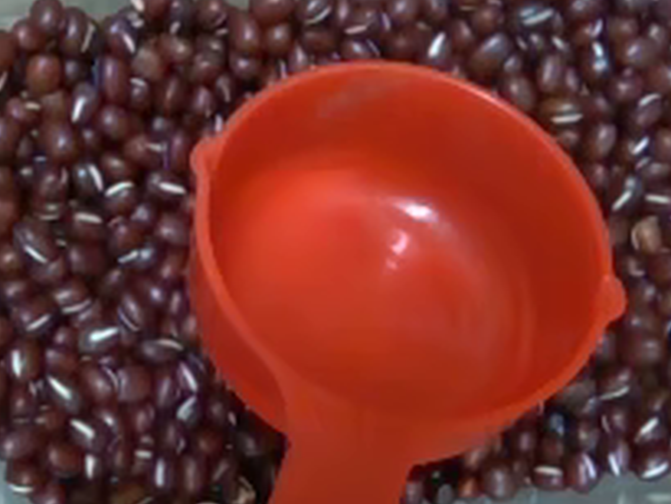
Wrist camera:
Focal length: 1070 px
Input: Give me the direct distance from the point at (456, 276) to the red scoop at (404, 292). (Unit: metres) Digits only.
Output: 0.009
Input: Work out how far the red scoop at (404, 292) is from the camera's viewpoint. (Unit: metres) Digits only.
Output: 0.177
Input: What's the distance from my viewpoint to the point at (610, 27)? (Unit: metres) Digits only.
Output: 0.189
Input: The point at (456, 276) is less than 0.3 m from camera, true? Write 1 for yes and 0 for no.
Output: 1
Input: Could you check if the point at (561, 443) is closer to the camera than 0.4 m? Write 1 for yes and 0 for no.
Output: 1
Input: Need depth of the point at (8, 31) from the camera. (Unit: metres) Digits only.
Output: 0.168
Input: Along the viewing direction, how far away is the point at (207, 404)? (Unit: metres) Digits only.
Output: 0.180
